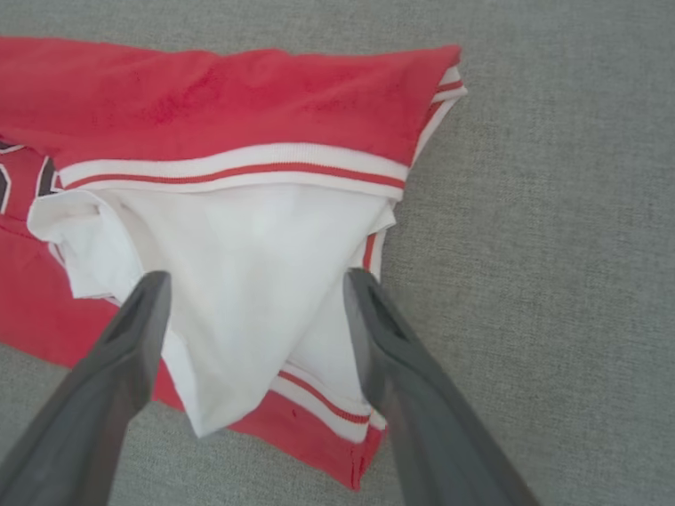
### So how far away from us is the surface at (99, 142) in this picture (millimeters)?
Approximately 198 mm.

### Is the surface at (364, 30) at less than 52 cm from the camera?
yes

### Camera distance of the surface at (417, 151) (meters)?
I'd estimate 0.201 m.

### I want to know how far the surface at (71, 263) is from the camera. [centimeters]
Maybe 16.4 cm.

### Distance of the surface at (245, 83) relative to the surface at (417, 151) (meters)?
It's about 0.083 m.

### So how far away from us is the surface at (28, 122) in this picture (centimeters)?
I'd estimate 20.9 cm.

